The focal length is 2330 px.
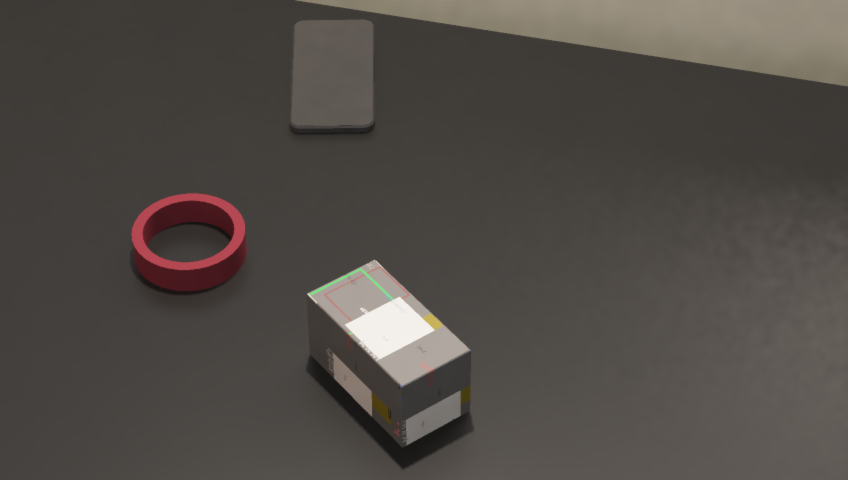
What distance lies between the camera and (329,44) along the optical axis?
7.021 feet

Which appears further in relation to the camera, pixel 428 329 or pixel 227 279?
pixel 227 279

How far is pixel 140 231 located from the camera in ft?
6.331

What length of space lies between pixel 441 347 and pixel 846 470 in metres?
0.321

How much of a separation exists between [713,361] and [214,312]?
1.326 feet

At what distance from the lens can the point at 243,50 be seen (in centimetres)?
214.7

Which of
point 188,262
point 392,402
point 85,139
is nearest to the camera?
point 392,402

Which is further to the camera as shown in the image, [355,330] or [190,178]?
[190,178]

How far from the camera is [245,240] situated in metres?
1.935

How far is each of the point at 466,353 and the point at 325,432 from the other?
129 mm

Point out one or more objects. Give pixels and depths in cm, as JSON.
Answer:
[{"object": "phone", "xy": [332, 76], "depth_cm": 210.5}]

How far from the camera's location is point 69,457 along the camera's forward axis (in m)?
1.777

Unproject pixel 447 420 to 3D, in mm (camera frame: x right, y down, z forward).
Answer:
(18, 139, 1800)

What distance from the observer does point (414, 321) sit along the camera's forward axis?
1.788 meters

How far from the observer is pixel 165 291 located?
1.912 meters

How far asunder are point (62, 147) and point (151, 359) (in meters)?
0.280

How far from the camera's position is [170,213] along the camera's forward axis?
77.21 inches

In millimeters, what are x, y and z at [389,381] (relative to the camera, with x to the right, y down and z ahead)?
(-26, 106, 1751)
